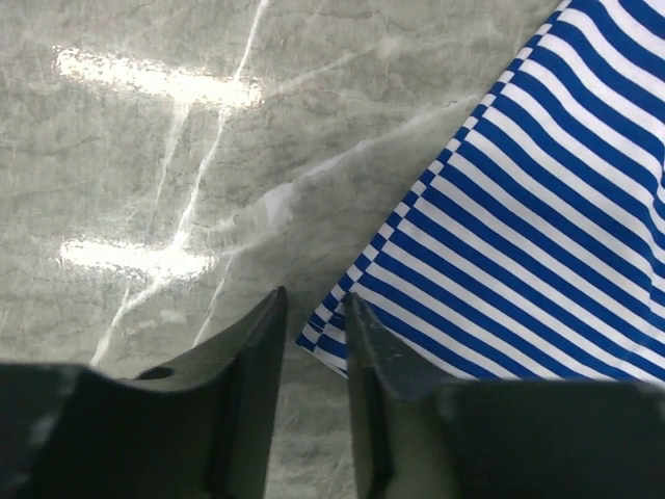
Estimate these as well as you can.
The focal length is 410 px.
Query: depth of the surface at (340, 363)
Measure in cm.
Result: Looks like 16.1 cm.
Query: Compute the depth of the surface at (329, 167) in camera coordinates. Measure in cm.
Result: The surface at (329, 167) sits about 14.3 cm away.
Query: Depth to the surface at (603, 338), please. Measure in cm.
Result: 17.3 cm, roughly.
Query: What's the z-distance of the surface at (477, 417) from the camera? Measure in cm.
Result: The surface at (477, 417) sits about 3.1 cm away.
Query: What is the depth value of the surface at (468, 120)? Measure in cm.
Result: It's roughly 14.5 cm from the lens.
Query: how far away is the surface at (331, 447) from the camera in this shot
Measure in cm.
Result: Roughly 17.2 cm.
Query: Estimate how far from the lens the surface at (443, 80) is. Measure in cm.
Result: Around 14.1 cm.
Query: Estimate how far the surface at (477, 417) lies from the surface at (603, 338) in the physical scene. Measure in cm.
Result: Looks like 17.8 cm.
